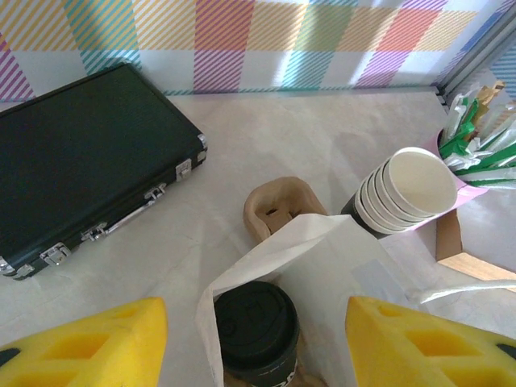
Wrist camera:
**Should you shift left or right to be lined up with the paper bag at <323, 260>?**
That's right.

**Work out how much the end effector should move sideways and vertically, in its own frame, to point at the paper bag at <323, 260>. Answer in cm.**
In the gripper frame, pointing the fingers straight at the paper bag at <323, 260> calls for a shift of 6.3 cm to the right and 10.5 cm down.

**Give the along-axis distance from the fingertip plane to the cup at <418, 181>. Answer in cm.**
About 29.2 cm.

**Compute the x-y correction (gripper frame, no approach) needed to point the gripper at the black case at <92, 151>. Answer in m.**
Move the gripper 0.215 m to the left and 0.060 m down.

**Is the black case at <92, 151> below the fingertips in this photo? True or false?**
False.

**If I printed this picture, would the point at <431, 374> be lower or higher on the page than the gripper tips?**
The point at <431, 374> is lower in the picture.

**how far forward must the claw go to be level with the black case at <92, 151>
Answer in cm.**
About 33.5 cm, forward only.

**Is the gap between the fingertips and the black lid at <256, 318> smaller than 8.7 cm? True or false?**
False

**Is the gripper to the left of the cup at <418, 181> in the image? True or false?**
True

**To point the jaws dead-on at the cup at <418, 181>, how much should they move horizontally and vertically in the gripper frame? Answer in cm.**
To line the gripper up with the cup at <418, 181> in its own frame, it should move 20.5 cm to the right and 8.5 cm down.

